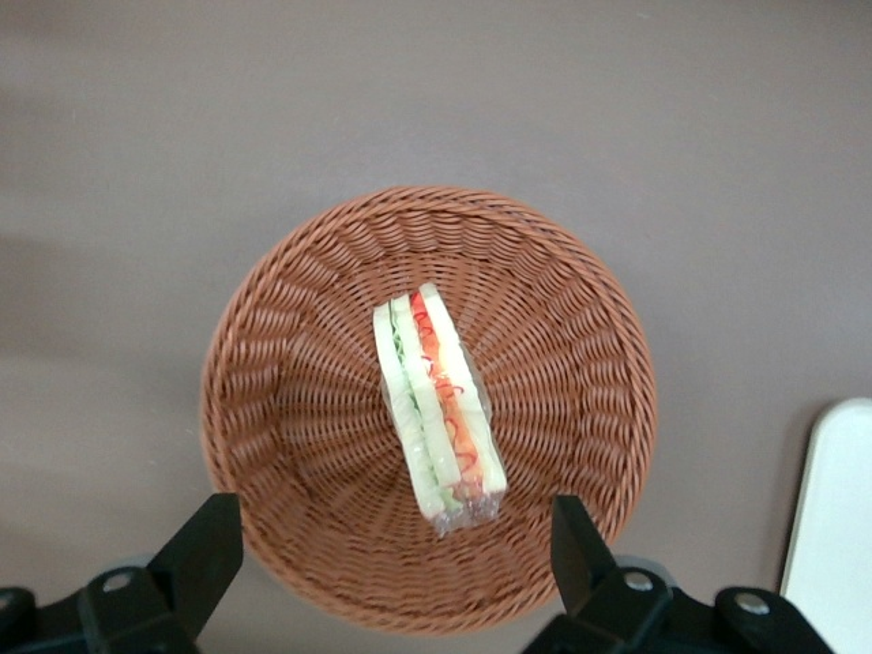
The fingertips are 9 inches off the work surface.
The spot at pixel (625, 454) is 2 inches above the work surface.
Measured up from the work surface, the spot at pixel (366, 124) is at 0 inches.
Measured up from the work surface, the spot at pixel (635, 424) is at 2 inches.
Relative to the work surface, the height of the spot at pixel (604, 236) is 0 inches.
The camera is 15 inches above the work surface.
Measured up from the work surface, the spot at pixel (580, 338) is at 1 inch.
